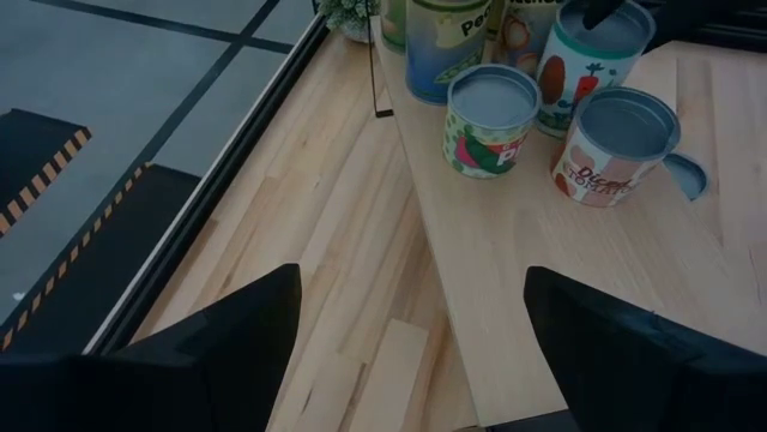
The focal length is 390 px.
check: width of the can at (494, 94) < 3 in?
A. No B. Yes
B
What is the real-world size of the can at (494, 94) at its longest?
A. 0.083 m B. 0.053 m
A
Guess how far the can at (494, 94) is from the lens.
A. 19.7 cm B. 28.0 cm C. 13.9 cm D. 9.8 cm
B
